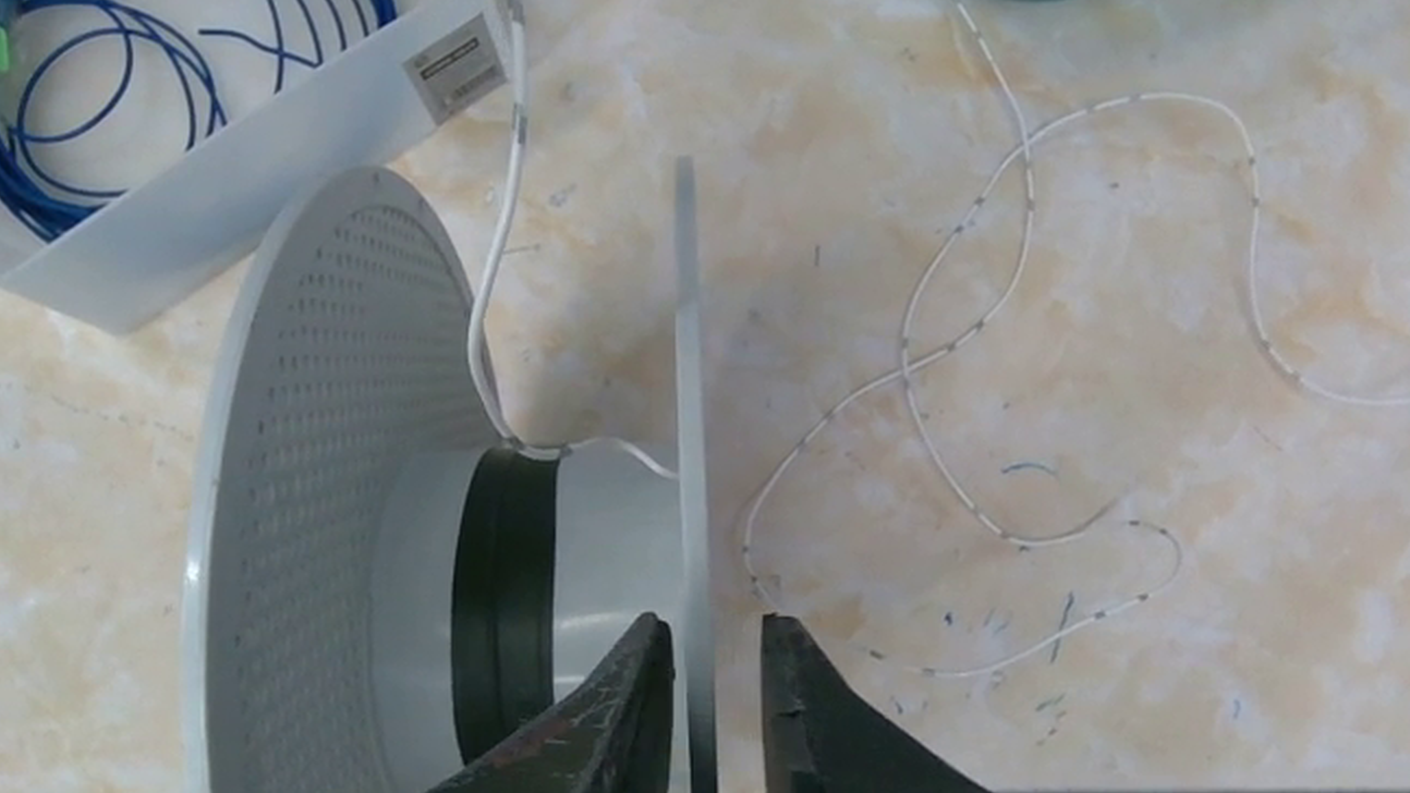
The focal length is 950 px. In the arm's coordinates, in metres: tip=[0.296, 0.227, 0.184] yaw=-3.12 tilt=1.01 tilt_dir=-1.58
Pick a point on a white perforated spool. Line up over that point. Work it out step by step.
White perforated spool: at (343, 395)
Going straight down, the gripper lands at: (703, 633)
Error right in the image ≈ -0.066 m
Error up in the image ≈ 0.040 m
Image right, in the arm's axes = (cos(yaw), sin(yaw)) = (cos(-3.12), sin(-3.12)) = (-1.000, -0.022)
Image up, in the arm's axes = (-sin(yaw), cos(yaw)) = (0.022, -1.000)
Move = error right * image right + error up * image up = -0.066 * (-1.000, -0.022) + 0.040 * (0.022, -1.000) = (0.067, -0.039) m
Target = tip + move = (0.296, 0.227) + (0.067, -0.039) = (0.363, 0.188) m
Distance to move = sqrt(0.067^2 + (-0.039)^2) = 0.078 m
Lined up before the move (within 0.02 m)? 0.078 >= 0.02, so no
